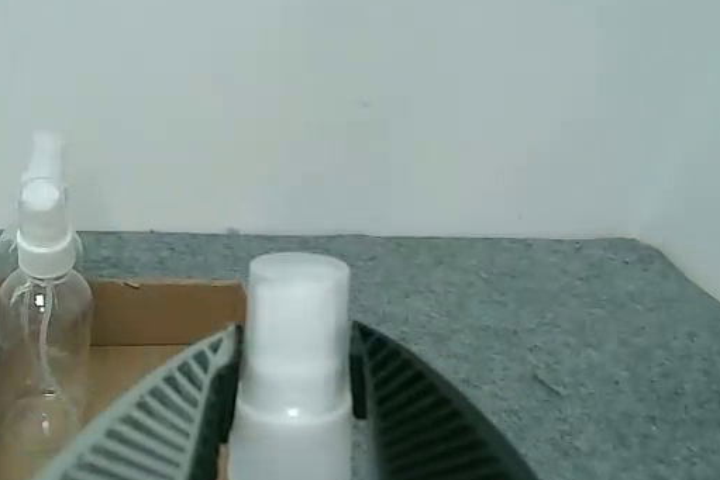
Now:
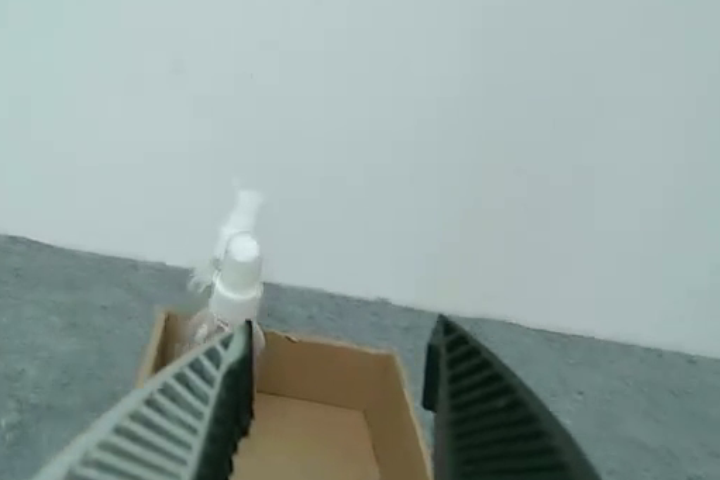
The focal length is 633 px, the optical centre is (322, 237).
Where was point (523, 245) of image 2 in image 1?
[363, 158]
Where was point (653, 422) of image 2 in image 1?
[494, 305]
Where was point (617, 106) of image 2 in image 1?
[432, 8]
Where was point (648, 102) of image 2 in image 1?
[460, 2]
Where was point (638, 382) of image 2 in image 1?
[480, 270]
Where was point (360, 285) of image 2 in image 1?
[208, 220]
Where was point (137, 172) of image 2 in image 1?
out of view
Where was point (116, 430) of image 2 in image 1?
on the gripper
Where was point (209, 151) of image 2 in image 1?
[10, 96]
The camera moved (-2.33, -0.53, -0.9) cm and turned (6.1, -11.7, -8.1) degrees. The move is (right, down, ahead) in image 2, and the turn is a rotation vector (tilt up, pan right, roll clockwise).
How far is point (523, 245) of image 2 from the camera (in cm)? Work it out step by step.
In image 1: (363, 158)
Lens distortion: small
Without the rotation = (363, 158) rotated by (-6.1, 11.7, 8.1) degrees = (502, 240)
Shift in x = 502 − 523 = -21 px
Pixels from centre = 502 − 322 = 180 px
Depth = (focal length × move right − pixels from centre × move ahead) / shift = (633 × (-2.33) − 180 × (-0.9)) / (-21) = (-1474.89 − (-162)) / (-21) = -1312.89 / (-21) = 62.5 cm
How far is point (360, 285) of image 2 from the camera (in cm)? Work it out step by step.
In image 1: (208, 220)
Lens distortion: small
Without the rotation = (208, 220) rotated by (-6.1, 11.7, 8.1) degrees = (337, 281)
Shift in x = 337 − 360 = -23 px
Pixels from centre = 337 − 322 = 15 px
Depth = (focal length × move right − pixels from centre × move ahead) / shift = (633 × (-2.33) − 15 × (-0.9)) / (-23) = (-1474.89 − (-13.5)) / (-23) = -1461.39 / (-23) = 63.5 cm
